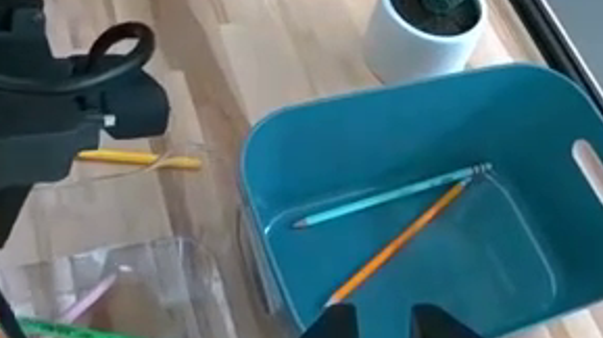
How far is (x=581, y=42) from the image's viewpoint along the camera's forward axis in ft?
6.709

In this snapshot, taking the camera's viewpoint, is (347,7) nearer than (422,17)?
No

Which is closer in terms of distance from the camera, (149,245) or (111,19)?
(149,245)

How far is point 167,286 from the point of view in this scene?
0.502m

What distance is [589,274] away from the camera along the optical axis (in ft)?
1.693

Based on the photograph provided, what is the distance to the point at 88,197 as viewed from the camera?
0.531 metres

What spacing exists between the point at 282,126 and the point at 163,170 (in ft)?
0.451

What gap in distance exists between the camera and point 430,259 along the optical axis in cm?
55.0

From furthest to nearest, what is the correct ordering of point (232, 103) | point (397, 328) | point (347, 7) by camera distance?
point (347, 7) > point (232, 103) > point (397, 328)

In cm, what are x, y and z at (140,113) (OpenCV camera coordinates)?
(-6.8, -2.3, 29.4)

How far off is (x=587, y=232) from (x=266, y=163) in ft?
0.848

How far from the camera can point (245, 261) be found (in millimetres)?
522

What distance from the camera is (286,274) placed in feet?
1.715

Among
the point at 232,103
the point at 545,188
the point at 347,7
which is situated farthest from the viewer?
the point at 347,7

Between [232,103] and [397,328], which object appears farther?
[232,103]

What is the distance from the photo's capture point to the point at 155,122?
0.299 meters

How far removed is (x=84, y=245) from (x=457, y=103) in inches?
11.94

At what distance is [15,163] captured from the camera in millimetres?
295

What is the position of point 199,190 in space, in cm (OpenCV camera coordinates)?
(-8.2, 1.8, 55.0)

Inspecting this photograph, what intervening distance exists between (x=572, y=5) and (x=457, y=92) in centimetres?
183.0

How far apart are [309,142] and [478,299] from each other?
0.624ft

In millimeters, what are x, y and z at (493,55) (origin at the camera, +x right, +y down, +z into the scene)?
(195, -115, 689)

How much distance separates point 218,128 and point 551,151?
0.278 m
